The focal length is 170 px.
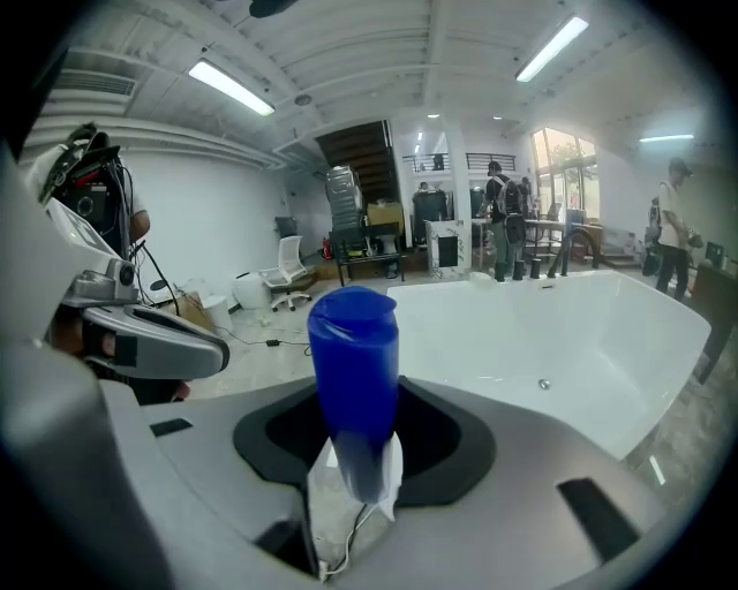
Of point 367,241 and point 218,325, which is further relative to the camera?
point 367,241

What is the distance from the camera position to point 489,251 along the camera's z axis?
8.747 feet

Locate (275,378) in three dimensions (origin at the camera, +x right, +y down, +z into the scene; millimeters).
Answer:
(-693, 621, 1122)

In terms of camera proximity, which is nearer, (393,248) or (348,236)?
(348,236)

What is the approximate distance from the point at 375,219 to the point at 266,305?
2184mm

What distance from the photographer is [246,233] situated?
8.916ft

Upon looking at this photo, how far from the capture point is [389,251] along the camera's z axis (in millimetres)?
3053

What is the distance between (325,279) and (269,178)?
2.721 meters

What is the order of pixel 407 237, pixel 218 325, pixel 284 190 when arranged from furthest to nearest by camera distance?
pixel 284 190 → pixel 407 237 → pixel 218 325

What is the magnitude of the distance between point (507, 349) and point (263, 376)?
158.1cm

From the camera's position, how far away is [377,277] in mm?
2946

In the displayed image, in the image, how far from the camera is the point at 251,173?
270.3cm

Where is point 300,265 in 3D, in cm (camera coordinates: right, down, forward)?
(-97.8, -40.0, 236.7)

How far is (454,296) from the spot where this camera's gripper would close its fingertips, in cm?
67.0

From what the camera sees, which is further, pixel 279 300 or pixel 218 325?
pixel 279 300

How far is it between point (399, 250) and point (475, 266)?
135.4 cm

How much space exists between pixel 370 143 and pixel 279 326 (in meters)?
3.678

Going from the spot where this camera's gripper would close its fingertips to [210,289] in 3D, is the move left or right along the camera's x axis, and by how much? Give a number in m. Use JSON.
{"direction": "left", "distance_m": 2.281}

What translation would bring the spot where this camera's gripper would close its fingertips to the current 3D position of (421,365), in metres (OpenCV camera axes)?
(0.244, 0.277, 0.645)

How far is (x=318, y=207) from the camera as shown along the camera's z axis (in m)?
5.067

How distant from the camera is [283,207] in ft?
12.249

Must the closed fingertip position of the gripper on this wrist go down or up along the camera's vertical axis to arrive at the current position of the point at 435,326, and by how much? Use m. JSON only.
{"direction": "down", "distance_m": 0.088}

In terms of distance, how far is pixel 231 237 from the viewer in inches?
94.41

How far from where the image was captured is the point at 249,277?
2.388 metres

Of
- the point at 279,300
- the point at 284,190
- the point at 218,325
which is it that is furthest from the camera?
the point at 284,190

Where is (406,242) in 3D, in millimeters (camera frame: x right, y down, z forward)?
(643, -896, 2954)

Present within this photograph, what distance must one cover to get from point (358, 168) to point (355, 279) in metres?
2.601
